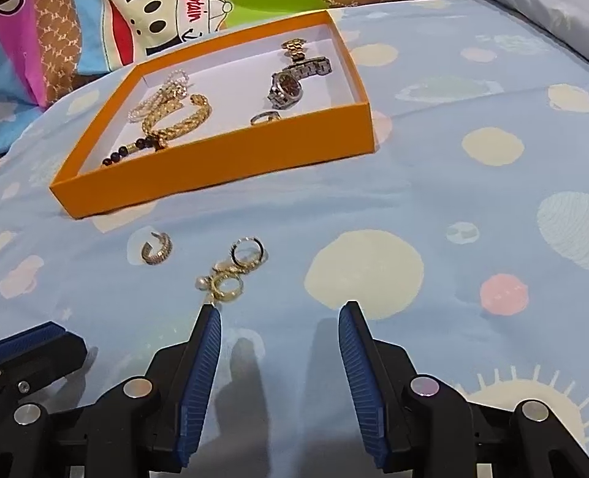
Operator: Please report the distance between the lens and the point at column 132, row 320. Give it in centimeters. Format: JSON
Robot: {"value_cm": 16.7}
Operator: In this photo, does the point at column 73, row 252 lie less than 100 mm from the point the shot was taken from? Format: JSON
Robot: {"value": false}
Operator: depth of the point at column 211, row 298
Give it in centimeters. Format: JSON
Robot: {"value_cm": 16.5}
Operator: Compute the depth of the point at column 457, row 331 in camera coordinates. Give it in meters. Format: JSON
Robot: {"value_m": 0.126}
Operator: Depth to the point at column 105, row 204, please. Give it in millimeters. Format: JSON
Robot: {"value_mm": 224}
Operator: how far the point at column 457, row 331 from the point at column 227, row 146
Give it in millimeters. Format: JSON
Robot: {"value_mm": 144}
